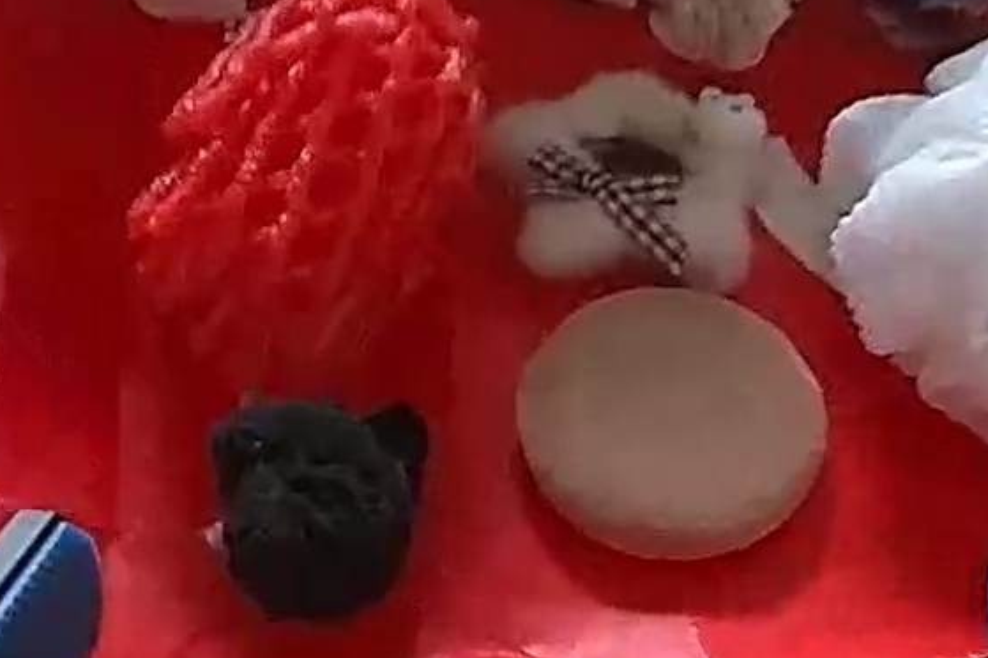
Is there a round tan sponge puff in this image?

yes

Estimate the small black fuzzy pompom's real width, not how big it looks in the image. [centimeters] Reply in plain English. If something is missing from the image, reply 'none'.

About 3.0 cm.

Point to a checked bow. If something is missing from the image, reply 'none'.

(631, 183)

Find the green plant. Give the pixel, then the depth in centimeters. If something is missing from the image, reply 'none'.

none

